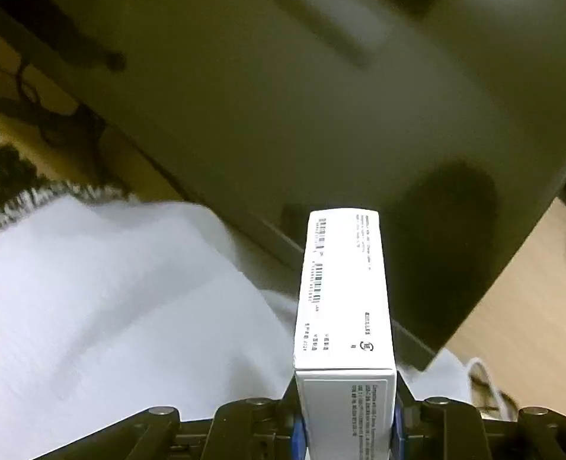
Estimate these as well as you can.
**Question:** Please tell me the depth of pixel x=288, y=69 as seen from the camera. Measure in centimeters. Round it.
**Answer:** 30 cm

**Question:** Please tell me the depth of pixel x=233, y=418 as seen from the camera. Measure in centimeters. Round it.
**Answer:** 9 cm

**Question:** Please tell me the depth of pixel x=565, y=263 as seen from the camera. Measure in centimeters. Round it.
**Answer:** 43 cm

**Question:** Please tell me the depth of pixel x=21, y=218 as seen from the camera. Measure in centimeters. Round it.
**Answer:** 21 cm

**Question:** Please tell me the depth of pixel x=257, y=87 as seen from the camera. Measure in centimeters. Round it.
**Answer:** 30 cm

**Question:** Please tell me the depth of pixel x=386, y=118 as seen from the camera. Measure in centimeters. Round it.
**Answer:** 30 cm

